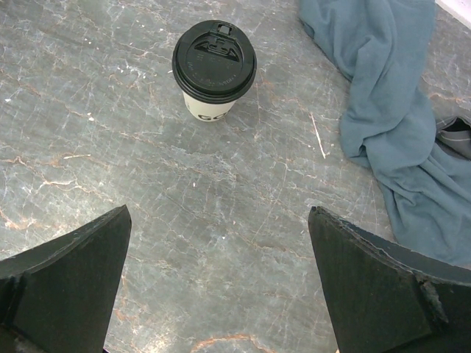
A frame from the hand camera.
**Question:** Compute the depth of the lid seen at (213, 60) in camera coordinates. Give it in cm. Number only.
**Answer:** 32.6

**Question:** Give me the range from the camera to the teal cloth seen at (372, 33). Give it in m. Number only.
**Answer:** 0.420

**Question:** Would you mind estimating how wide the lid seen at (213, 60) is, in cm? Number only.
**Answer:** 8.6

